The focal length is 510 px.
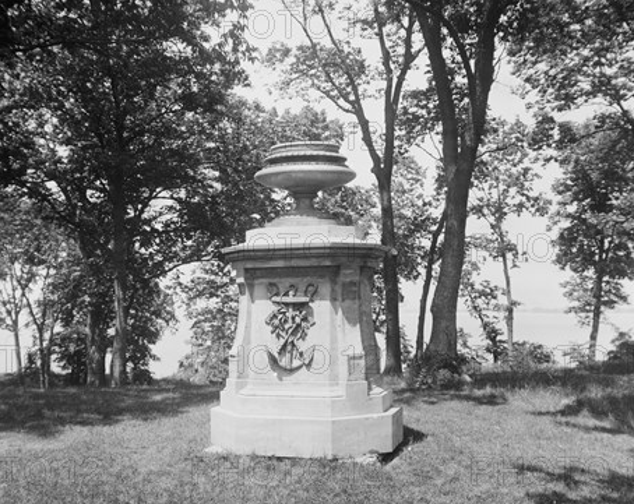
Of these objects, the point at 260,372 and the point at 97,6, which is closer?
the point at 260,372

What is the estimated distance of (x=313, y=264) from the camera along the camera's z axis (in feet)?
19.6

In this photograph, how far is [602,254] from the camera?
2297cm

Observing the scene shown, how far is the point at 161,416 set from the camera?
8.43m

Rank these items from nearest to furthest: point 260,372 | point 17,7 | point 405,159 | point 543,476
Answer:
point 543,476 < point 260,372 < point 17,7 < point 405,159

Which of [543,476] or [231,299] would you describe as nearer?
[543,476]

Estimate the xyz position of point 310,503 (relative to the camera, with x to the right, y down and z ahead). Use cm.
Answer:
(-5, 211, 443)

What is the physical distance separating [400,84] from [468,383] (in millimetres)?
9106

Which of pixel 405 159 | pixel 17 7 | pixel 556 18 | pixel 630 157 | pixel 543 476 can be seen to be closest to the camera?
pixel 543 476

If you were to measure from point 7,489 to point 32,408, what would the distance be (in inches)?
187

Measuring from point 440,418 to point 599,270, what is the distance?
1834 centimetres

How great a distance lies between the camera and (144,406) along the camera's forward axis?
9463mm

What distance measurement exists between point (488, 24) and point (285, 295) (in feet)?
27.9

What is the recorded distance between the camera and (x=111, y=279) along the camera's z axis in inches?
666

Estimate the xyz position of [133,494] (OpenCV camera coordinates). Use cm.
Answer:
(-162, 214, 468)

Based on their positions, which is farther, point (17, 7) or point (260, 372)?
point (17, 7)

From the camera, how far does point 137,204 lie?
17.4 m

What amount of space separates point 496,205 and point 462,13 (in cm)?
1279

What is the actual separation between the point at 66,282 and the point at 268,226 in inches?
602

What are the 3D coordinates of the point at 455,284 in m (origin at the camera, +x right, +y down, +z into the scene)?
(3.01, 0.69, 11.07)

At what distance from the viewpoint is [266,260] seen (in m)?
6.11

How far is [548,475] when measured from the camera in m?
5.05

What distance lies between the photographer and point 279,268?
242 inches
